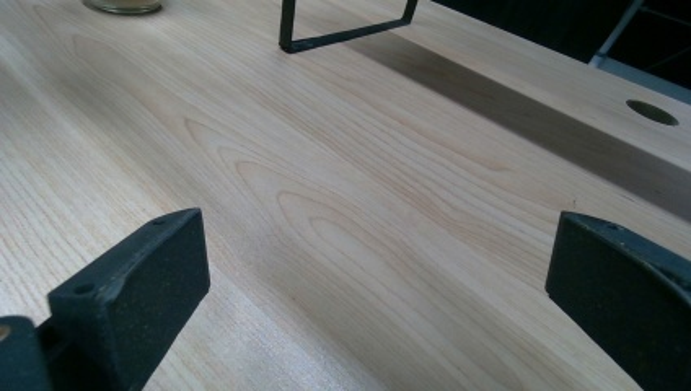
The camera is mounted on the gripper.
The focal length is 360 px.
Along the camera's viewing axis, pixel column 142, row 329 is 6 cm out.
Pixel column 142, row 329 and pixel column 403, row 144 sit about 32 cm from each other.
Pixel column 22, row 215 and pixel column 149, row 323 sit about 22 cm from each other.
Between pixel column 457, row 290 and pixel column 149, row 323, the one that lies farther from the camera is pixel column 457, row 290.
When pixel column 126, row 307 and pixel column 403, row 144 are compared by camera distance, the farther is pixel column 403, row 144.
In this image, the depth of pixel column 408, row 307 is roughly 22 cm.
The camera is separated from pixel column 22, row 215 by 22 cm.
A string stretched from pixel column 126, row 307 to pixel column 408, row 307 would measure 19 cm.
